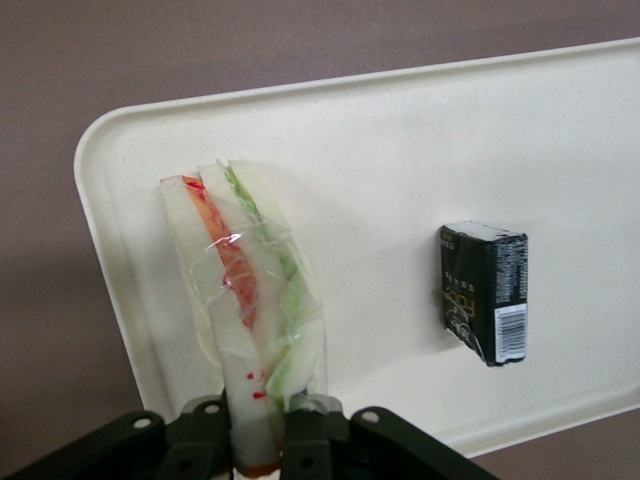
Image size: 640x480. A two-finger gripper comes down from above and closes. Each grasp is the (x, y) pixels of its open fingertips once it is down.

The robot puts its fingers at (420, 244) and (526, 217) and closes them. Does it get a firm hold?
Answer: Yes

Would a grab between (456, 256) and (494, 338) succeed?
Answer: No

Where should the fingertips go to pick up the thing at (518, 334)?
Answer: [[416, 270], [531, 231]]

